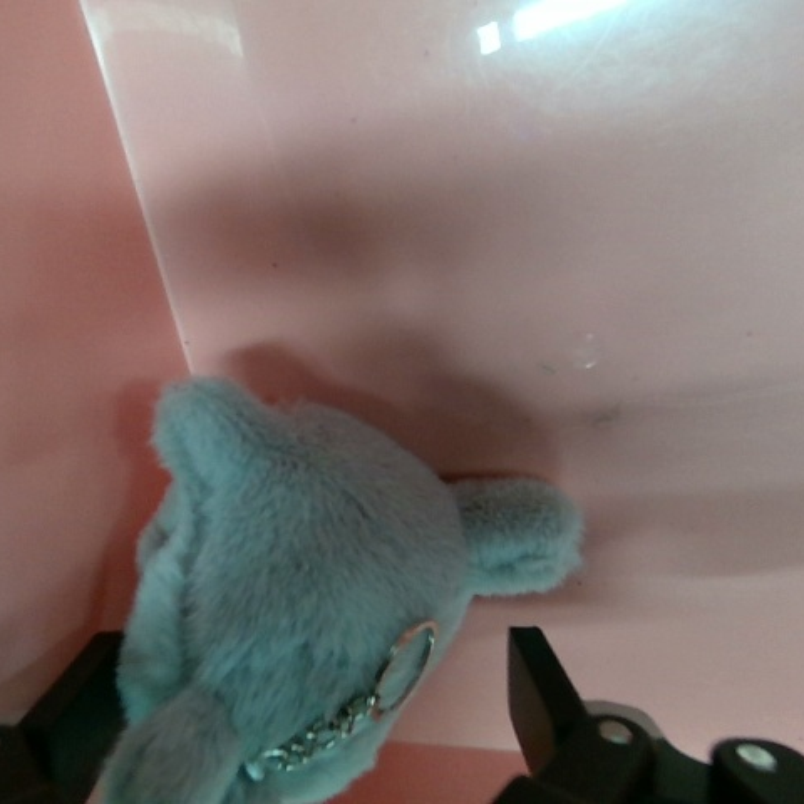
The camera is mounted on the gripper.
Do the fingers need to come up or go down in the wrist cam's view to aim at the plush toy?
up
